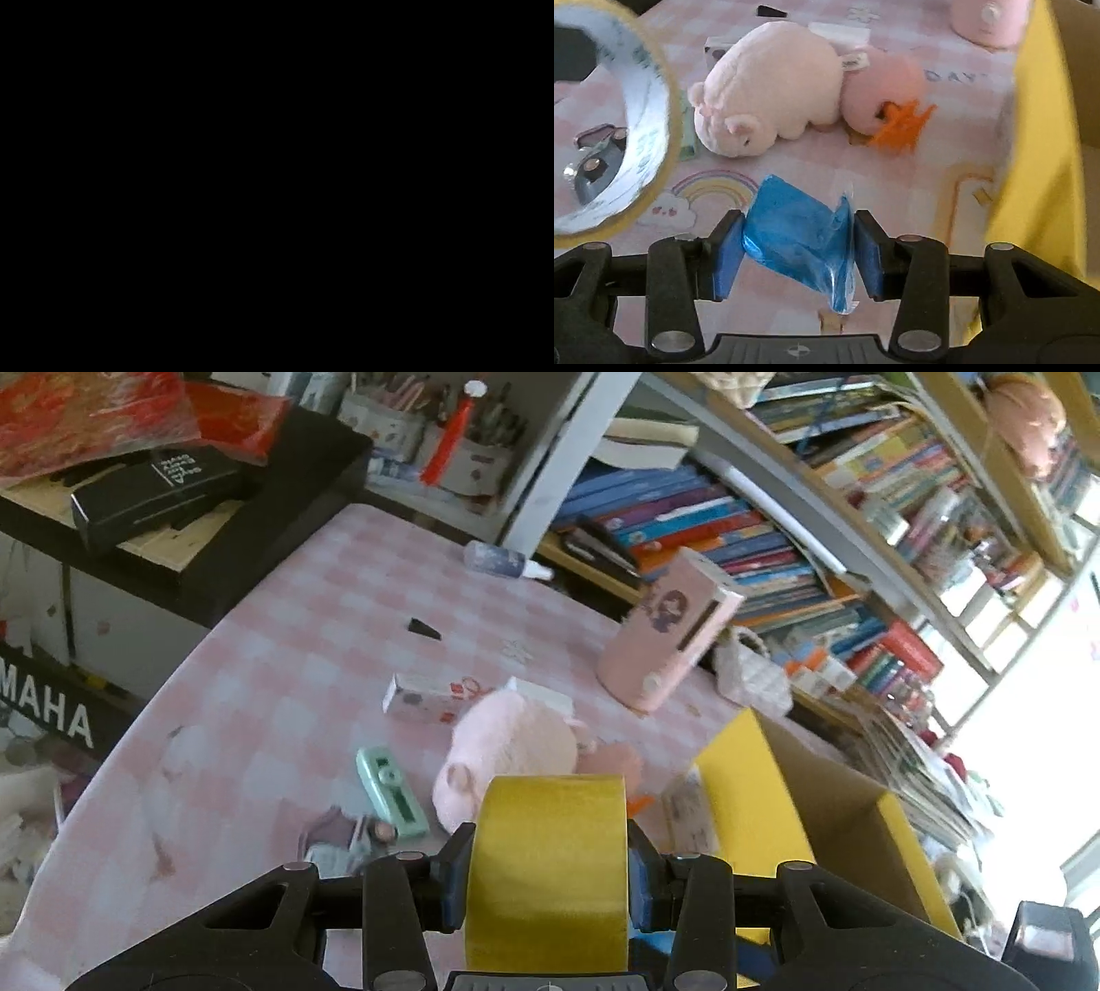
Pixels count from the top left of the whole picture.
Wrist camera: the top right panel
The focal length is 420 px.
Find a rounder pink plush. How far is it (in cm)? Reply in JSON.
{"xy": [881, 88], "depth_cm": 27.0}
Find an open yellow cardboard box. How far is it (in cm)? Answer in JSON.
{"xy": [1043, 107], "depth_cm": 18.1}
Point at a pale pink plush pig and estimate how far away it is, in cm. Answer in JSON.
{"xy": [772, 96], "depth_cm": 26.1}
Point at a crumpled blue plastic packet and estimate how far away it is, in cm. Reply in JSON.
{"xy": [797, 233], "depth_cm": 12.0}
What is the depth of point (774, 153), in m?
0.29
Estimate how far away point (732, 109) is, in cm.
25.3
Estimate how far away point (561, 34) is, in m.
0.11
